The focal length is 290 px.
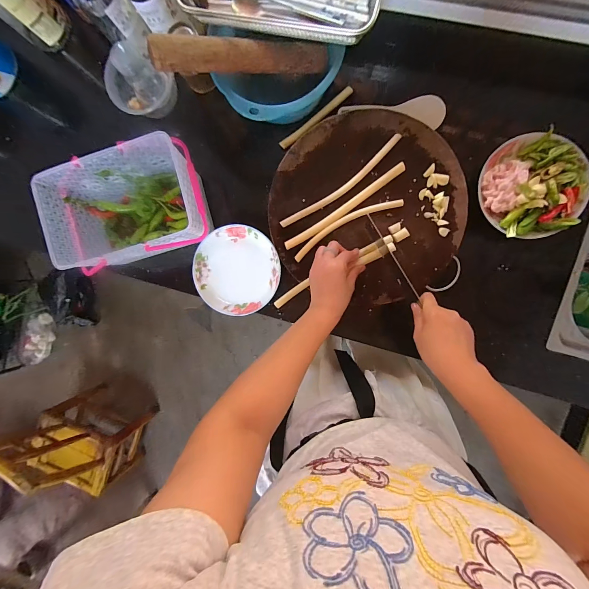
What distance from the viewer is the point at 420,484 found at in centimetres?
24.2

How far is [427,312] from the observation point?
41.3 centimetres

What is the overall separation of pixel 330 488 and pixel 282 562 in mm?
62

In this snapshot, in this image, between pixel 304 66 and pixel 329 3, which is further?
pixel 304 66

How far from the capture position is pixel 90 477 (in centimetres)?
117.9

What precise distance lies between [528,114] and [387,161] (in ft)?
0.978

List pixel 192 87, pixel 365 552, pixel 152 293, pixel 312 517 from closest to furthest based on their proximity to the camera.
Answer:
pixel 365 552 < pixel 312 517 < pixel 192 87 < pixel 152 293

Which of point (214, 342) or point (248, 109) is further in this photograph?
point (214, 342)

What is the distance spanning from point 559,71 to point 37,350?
2151 mm

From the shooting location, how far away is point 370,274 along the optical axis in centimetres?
52.4

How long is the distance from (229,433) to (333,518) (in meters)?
0.141

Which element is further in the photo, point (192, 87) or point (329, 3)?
point (192, 87)

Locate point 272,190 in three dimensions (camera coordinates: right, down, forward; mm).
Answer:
(-43, -196, 542)

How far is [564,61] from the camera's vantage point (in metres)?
0.475

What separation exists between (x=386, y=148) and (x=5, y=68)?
835 millimetres

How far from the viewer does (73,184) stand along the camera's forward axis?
540 millimetres

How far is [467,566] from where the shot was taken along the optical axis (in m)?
0.184

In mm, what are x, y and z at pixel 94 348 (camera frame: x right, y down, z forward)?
(-1069, 290, 1531)

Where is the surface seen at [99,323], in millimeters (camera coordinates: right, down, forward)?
(-1030, 155, 1510)

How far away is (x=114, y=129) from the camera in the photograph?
2.710 ft

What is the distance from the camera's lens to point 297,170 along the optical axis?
1.765 feet

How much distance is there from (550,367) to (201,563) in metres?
0.643

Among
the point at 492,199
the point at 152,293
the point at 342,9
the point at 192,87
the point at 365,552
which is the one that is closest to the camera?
the point at 365,552
